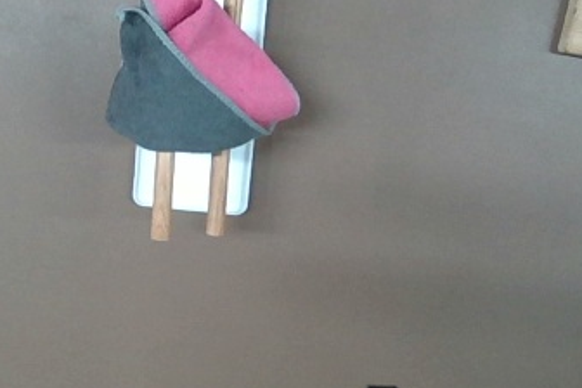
If the photo were rotated a quarter turn clockwise, would the cloth at (194, 85) end up nearer the top or bottom? Format: JSON Answer: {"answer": "top"}
Of the two upright gridlines in a rule-of-thirds overlay, which one, left or right, is closer to the cloth at (194, 85)? Format: JSON Answer: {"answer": "left"}
